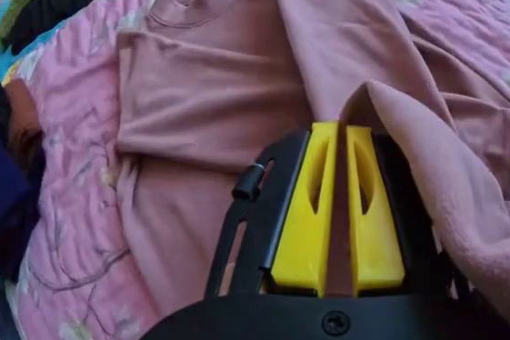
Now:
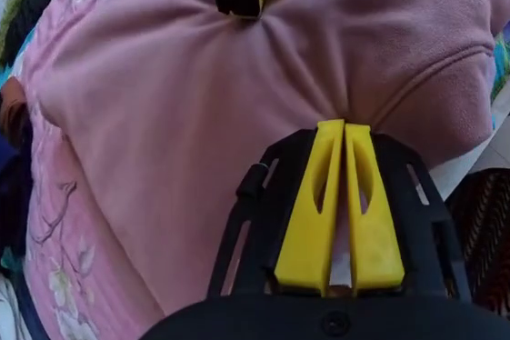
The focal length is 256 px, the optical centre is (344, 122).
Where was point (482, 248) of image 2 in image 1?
hidden
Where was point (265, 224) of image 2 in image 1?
on the gripper
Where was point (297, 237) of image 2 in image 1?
moved
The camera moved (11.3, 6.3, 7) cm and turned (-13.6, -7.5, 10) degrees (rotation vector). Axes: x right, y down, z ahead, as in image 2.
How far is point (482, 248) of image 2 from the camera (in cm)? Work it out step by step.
Same point in image 1: hidden, so can't triangulate
Estimated depth ≈ 35.8 cm
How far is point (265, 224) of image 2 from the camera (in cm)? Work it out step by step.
Same point in image 1: it moves with the camera, so can't triangulate
Estimated depth ≈ 7.2 cm
